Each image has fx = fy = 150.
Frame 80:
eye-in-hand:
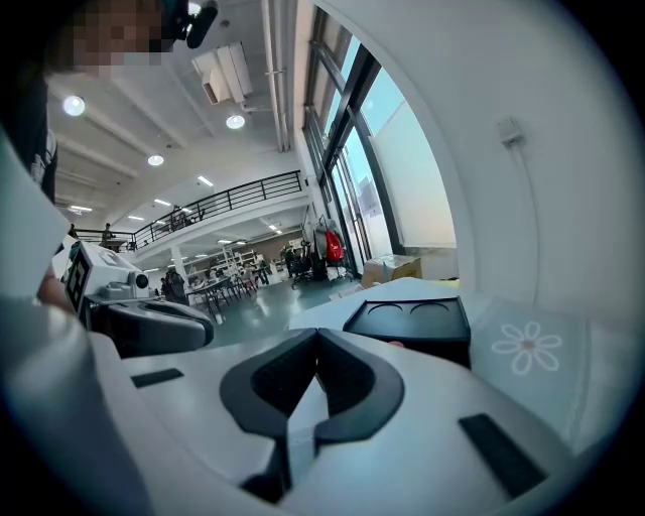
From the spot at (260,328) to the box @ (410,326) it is 8 ft.
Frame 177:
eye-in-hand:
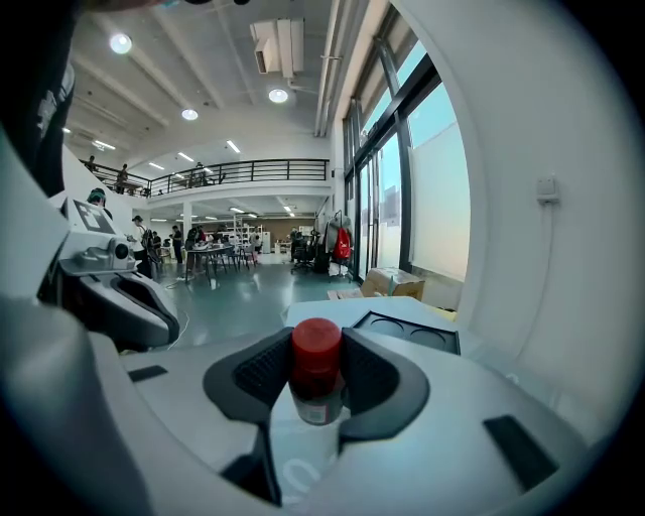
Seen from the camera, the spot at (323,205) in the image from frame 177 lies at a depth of 17 ft.
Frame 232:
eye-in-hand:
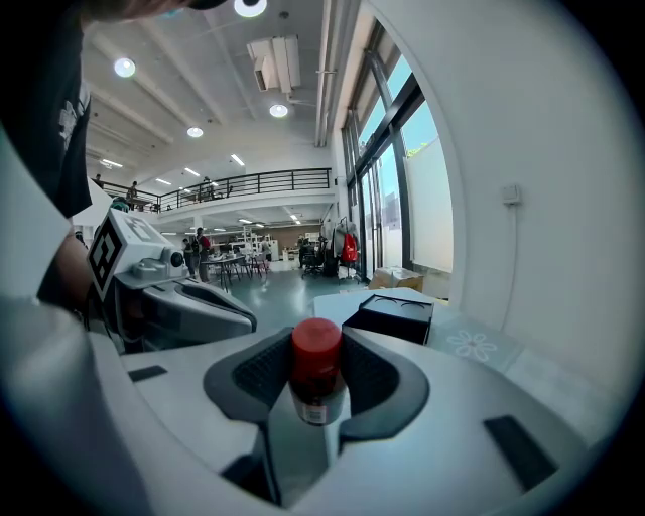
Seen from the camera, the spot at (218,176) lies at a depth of 16 ft.
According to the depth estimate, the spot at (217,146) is 14 ft from the camera.
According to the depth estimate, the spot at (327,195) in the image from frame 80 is 13 ft from the camera.
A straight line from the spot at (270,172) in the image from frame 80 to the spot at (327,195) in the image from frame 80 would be 8 ft long.
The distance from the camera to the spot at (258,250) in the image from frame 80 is 17 ft.
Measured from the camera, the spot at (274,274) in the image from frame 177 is 12 ft away.
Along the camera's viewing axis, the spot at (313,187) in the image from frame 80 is 14 ft out.
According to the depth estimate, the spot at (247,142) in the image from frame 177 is 14 ft from the camera.
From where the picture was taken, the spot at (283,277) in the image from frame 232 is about 14 ft away.
